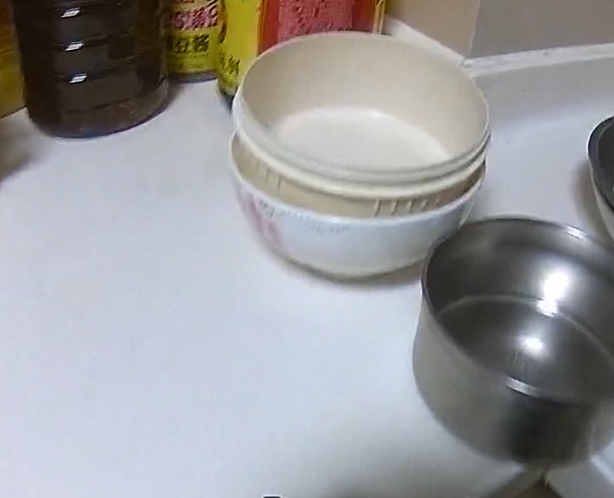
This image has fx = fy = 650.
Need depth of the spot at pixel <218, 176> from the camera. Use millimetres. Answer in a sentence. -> From where the picture was taken, the spot at pixel <218, 176> is about 405 millimetres away.
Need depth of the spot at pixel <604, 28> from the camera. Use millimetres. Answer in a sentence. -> From where the picture was taken, the spot at pixel <604, 28> is about 480 millimetres away.
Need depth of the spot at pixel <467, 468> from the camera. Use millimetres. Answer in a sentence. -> From where the picture was taken, the spot at pixel <467, 468> is about 251 millimetres away.
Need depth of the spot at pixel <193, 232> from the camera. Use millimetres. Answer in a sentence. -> From where the picture was taken, the spot at pixel <193, 232> is about 362 millimetres away.
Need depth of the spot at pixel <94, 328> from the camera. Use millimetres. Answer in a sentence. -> From where the picture was taken, the spot at pixel <94, 328> is about 305 millimetres away.
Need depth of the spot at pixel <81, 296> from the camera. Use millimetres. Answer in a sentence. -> From where the picture was taken, the spot at pixel <81, 296> is about 322 millimetres away.
